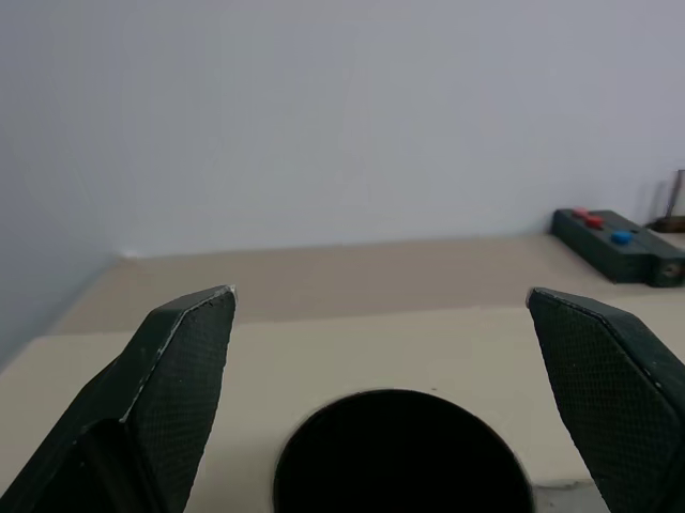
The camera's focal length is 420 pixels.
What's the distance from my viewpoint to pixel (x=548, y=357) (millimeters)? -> 94 mm
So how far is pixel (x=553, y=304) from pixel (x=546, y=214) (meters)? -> 0.585 m
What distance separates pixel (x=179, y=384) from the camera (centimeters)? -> 6.9 cm
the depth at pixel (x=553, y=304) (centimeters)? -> 9.1 cm
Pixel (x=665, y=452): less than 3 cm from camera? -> no
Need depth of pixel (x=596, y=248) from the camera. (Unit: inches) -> 20.6 in
